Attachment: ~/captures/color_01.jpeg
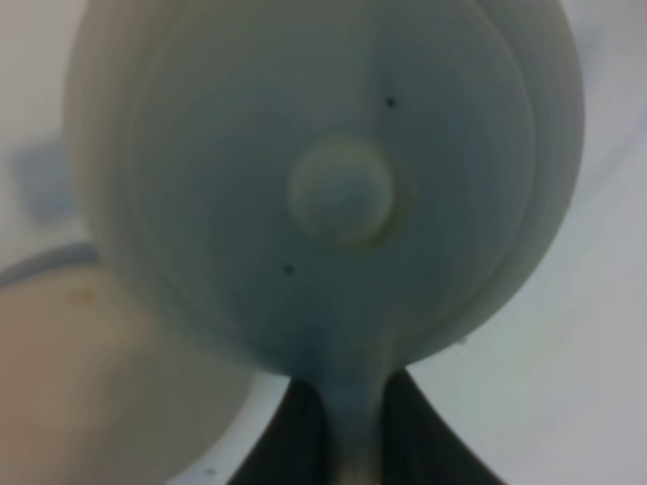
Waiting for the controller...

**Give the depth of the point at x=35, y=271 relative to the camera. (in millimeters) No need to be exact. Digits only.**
180

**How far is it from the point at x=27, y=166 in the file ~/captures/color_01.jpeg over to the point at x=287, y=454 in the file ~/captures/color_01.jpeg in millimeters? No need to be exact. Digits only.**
120

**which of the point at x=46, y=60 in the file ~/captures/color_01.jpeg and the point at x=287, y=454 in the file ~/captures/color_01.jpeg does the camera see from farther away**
point at x=46, y=60 in the file ~/captures/color_01.jpeg

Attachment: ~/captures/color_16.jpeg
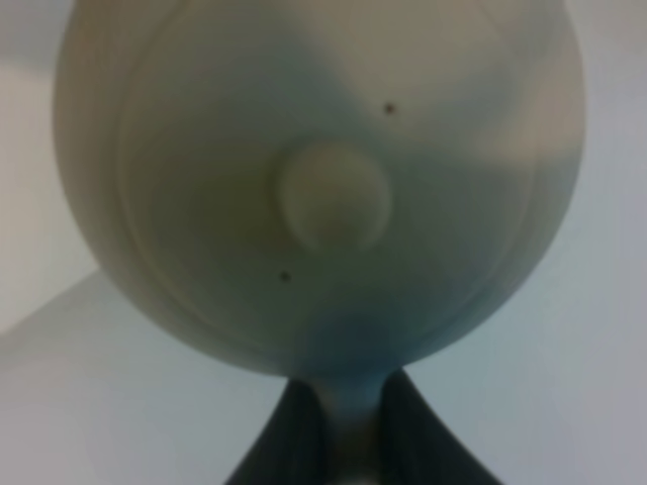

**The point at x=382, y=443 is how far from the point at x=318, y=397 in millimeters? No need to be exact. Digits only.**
13

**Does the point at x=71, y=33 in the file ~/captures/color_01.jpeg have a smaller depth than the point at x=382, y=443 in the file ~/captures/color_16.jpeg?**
No

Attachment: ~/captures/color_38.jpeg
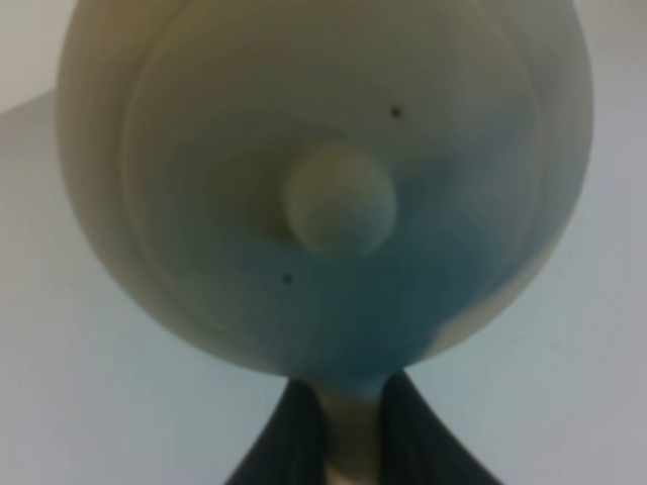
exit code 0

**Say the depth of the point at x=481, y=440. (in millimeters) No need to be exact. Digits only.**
221

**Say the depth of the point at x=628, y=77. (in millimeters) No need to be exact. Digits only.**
214

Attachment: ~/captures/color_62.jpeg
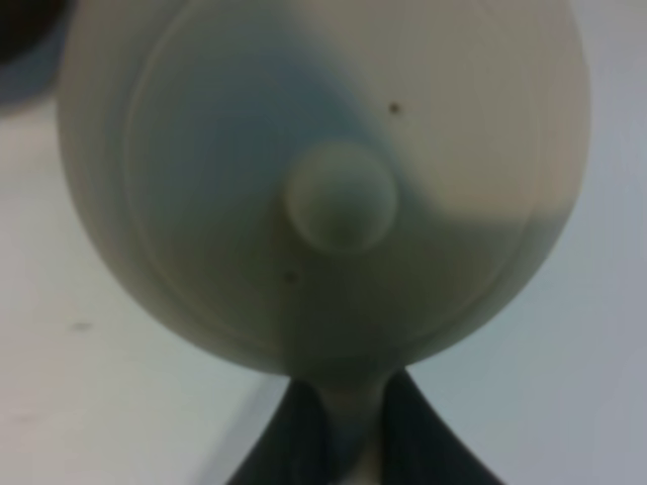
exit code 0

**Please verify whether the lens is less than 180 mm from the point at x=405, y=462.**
Yes

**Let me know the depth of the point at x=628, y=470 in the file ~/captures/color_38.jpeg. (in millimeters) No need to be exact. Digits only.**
221

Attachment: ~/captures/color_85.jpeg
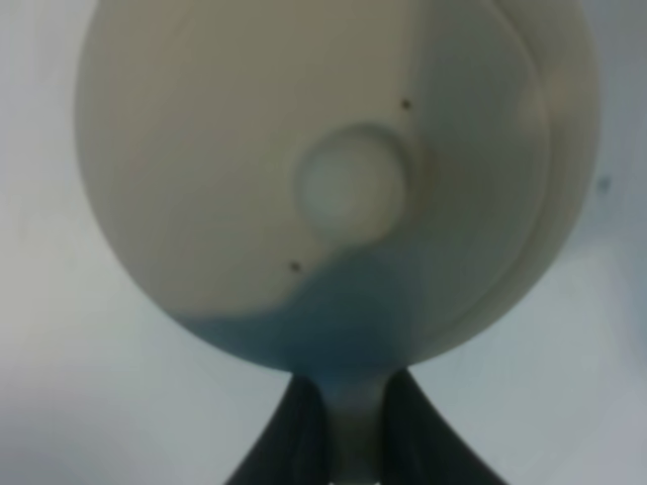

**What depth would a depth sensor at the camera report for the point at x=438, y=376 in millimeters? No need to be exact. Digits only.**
214

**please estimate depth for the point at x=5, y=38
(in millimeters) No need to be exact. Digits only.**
177

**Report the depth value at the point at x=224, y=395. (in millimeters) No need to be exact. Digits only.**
207

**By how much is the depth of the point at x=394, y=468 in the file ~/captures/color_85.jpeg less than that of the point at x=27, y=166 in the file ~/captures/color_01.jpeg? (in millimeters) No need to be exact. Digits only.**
69

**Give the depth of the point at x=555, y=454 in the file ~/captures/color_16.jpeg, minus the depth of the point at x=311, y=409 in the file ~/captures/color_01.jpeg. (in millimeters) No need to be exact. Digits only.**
145

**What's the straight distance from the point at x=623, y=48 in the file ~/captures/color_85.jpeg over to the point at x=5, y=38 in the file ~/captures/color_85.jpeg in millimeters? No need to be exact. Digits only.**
183

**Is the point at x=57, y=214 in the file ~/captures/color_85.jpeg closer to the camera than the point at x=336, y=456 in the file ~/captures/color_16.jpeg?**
No

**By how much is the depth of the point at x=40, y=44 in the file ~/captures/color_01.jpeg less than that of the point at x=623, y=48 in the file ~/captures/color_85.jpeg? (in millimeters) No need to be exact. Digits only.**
37

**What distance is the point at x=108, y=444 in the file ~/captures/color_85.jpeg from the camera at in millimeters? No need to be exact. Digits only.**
208

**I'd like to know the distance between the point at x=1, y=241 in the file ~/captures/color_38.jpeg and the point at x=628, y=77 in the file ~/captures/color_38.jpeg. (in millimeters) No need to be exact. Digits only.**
216

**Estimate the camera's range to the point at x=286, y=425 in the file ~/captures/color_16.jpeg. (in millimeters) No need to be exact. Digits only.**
95

